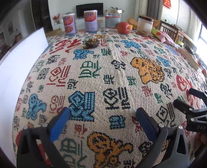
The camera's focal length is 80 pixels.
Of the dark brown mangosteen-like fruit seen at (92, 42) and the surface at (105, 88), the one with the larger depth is the dark brown mangosteen-like fruit seen at (92, 42).
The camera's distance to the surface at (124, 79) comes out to 0.145 m.
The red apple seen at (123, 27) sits 0.278 m from the camera.
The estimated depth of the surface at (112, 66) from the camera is 0.166 m.
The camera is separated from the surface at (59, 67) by 0.170 m.
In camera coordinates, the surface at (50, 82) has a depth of 0.144 m.
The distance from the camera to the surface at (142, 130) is 0.090 m.
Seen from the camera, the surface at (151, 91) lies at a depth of 0.128 m.
